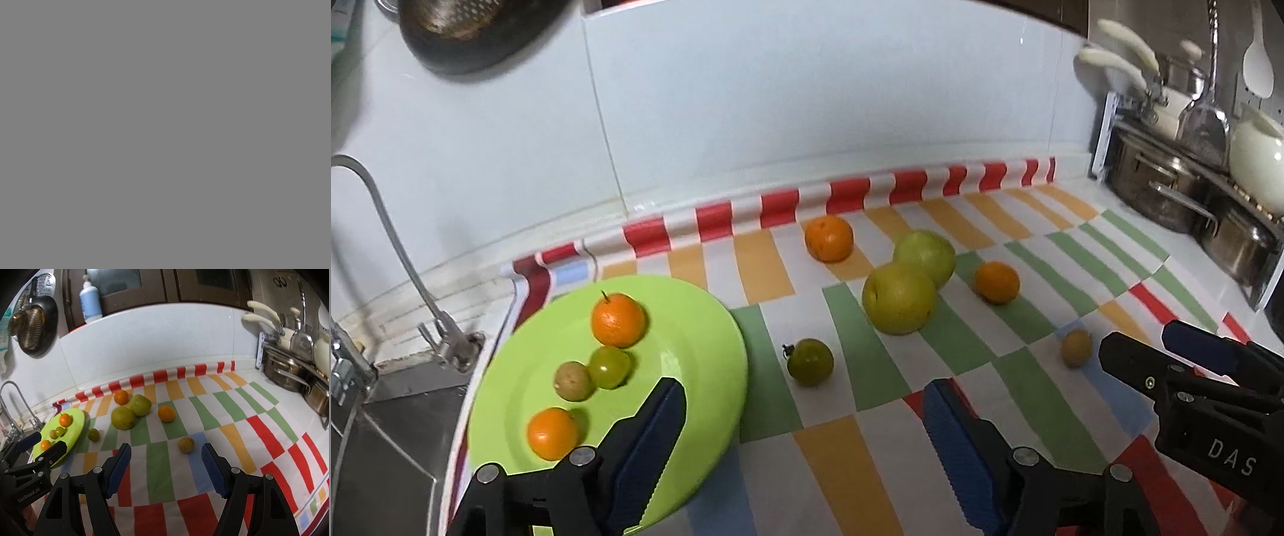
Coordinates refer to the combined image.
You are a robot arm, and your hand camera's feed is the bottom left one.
Which of the small yellow-brown fruit at (186, 444) and the point at (134, 345) is at the front, depth-wise?
A) the small yellow-brown fruit at (186, 444)
B) the point at (134, 345)
A
Which of the point at (149, 480) and the point at (265, 371) is at the front, depth-wise?
A) the point at (265, 371)
B) the point at (149, 480)
B
Which of the point at (189, 335) and the point at (159, 313) is at the front, depth-wise?
A) the point at (189, 335)
B) the point at (159, 313)
B
What distance is the point at (252, 339) from the camera at?
A) 36.3 centimeters
B) 57.6 centimeters
A
